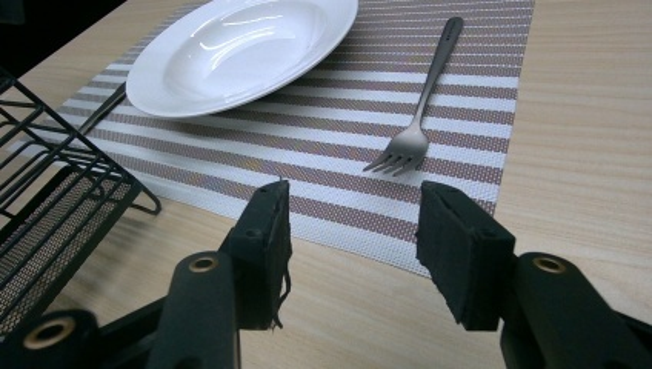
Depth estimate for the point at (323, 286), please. 16.5 cm.
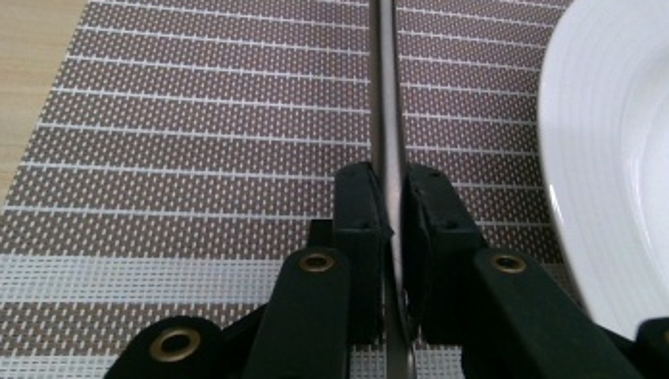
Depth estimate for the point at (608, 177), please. 10.0 cm.
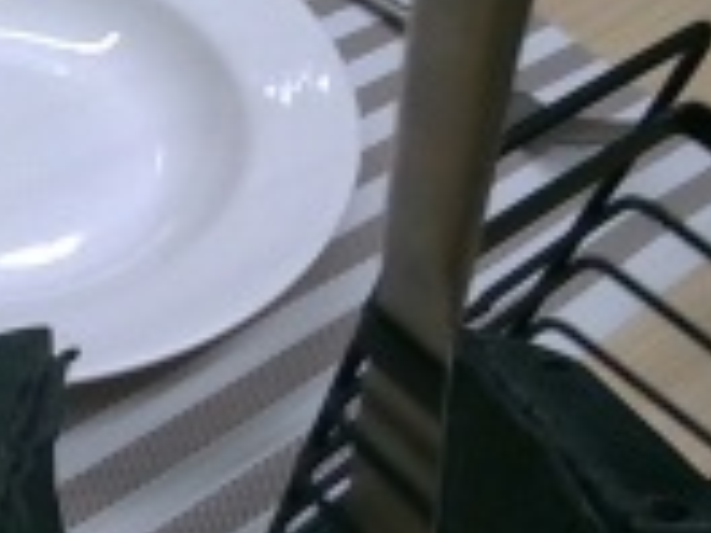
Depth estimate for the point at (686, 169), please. 41.3 cm.
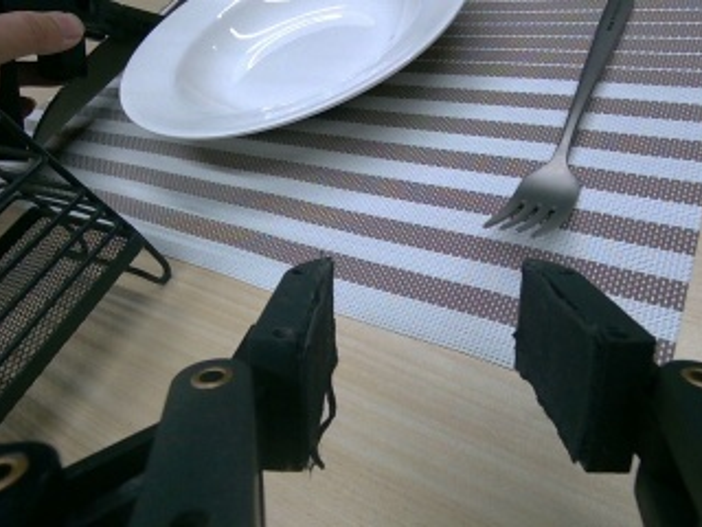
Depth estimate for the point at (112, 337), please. 21.6 cm.
